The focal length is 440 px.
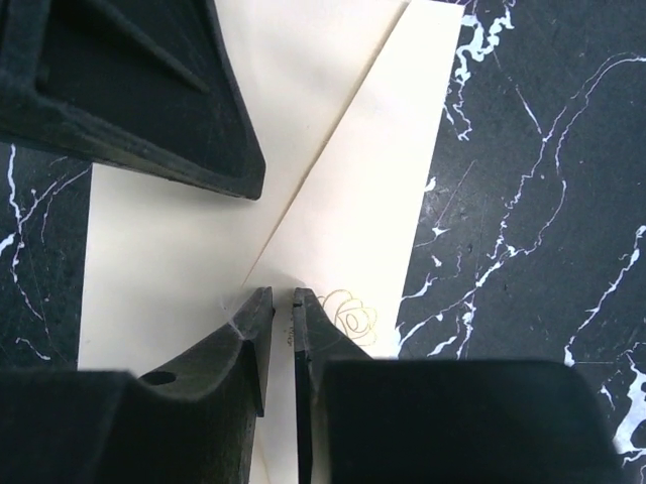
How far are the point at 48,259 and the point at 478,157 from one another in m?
0.150

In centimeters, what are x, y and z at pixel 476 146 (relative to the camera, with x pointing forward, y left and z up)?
(15.0, -5.2, 3.2)

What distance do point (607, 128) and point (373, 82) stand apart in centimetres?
8.2

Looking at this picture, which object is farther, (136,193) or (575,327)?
(575,327)

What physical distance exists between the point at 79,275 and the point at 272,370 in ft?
0.246

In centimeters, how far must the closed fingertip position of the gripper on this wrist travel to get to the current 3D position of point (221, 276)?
2.2

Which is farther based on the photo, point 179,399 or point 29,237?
point 29,237

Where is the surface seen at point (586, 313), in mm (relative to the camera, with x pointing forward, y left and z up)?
(164, -97, -26)

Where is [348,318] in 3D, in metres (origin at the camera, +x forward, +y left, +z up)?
(0.155, -0.009, -0.027)

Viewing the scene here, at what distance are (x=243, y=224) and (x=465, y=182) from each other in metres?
0.077

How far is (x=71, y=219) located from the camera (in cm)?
14.3

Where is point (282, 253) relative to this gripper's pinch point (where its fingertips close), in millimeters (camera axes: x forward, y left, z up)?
(0, -1, 15)

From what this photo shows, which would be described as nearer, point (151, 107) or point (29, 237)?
point (151, 107)

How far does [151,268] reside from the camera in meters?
0.146

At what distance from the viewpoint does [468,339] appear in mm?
162

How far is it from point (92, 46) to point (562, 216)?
0.497 feet

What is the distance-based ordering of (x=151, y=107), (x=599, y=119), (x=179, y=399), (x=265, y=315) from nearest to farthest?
1. (x=179, y=399)
2. (x=151, y=107)
3. (x=265, y=315)
4. (x=599, y=119)

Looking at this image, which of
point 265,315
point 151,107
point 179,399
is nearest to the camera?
point 179,399

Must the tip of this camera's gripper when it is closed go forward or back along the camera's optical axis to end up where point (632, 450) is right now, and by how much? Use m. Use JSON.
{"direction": "forward", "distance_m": 0.028}

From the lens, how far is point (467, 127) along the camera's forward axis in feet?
0.486

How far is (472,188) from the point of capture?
0.152 metres

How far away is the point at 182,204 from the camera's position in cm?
14.2

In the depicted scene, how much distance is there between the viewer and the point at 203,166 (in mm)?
111

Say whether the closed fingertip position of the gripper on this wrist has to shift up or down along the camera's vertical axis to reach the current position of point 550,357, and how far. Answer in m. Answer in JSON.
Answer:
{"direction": "down", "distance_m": 0.024}

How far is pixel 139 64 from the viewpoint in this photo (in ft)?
0.304

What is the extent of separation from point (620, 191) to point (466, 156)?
5.7 centimetres

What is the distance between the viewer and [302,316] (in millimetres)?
113
